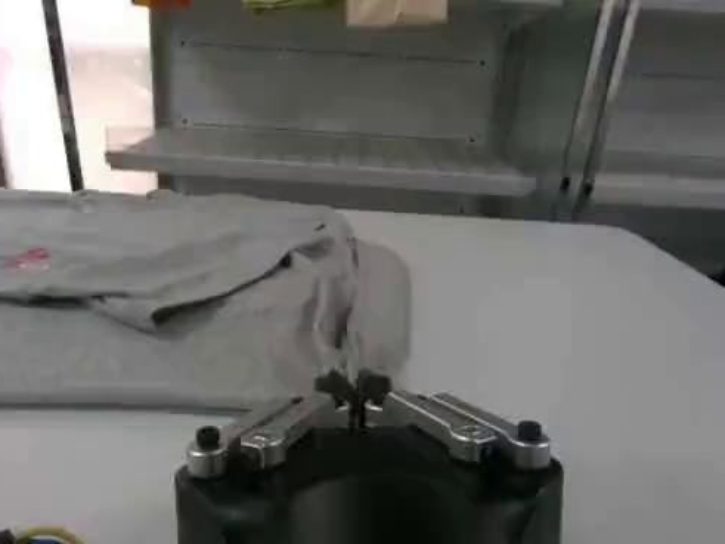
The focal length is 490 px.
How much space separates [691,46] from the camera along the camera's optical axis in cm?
128.7

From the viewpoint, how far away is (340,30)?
49.47 inches

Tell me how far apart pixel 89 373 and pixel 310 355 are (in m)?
0.109

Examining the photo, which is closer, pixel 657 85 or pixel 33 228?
pixel 33 228

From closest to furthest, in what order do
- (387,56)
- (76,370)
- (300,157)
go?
(76,370), (300,157), (387,56)

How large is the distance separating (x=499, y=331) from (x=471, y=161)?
3.044 feet

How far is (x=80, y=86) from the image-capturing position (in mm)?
1507

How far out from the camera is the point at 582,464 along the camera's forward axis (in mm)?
202

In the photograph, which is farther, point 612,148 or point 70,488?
point 612,148

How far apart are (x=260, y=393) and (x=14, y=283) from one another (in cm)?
19.8

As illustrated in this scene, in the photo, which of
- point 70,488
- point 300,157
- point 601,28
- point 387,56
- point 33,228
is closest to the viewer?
point 70,488

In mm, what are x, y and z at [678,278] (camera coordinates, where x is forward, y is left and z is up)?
(406, -257, -6)

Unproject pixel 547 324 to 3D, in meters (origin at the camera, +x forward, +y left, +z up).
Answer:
(0.316, -0.117, -0.034)

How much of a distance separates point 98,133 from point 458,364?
165.5 cm

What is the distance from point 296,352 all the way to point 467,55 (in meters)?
1.229

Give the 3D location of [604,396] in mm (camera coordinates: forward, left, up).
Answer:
(247, -121, -62)

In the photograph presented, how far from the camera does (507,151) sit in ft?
4.203

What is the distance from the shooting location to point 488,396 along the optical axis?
0.790 feet

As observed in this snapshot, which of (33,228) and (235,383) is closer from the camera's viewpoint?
(235,383)

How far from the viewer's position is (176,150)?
1.057m

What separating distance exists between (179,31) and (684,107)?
53.24 inches

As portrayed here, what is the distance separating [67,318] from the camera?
27.6cm

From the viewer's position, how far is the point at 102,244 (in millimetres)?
380
